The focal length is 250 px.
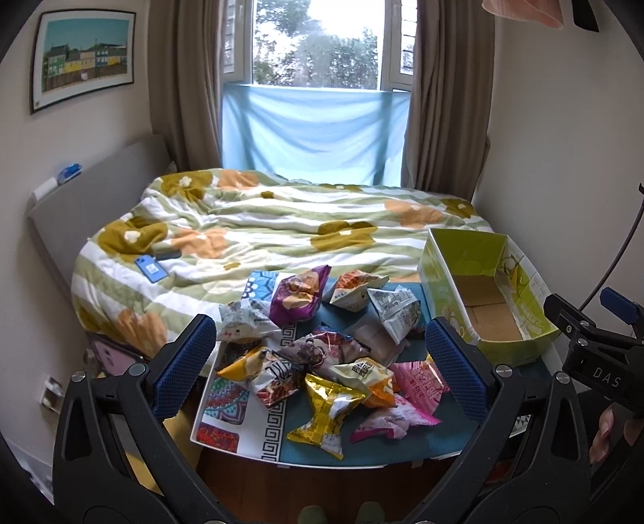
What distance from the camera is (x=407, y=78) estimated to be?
1.241 metres

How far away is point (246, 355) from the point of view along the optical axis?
331 mm

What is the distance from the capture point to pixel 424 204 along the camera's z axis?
4.124 ft

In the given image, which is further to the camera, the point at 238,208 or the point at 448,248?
the point at 238,208

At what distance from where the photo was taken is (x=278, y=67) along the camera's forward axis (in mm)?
1234

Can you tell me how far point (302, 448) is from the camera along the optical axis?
0.263 meters

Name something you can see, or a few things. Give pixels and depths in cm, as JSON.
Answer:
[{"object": "small table", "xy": [402, 451], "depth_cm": 25.1}, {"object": "flowered quilt", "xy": [281, 225], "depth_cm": 103.6}, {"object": "blue phone", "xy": [150, 269], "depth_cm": 75.0}, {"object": "green cardboard box", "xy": [487, 290], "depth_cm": 50.2}]

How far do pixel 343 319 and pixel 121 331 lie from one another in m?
0.762

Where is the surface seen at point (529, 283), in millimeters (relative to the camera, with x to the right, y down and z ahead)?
(459, 84, 402)

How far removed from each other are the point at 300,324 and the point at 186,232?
0.751m

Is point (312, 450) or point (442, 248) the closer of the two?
point (312, 450)

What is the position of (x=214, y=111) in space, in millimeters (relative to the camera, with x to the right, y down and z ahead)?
(-640, -805, 1229)

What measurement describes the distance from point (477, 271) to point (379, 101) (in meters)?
1.251

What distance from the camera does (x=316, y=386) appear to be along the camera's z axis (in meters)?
0.297

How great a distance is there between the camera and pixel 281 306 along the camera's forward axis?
1.384 ft

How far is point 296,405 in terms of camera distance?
1.056ft

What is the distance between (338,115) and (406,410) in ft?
5.027

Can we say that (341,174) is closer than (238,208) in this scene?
No
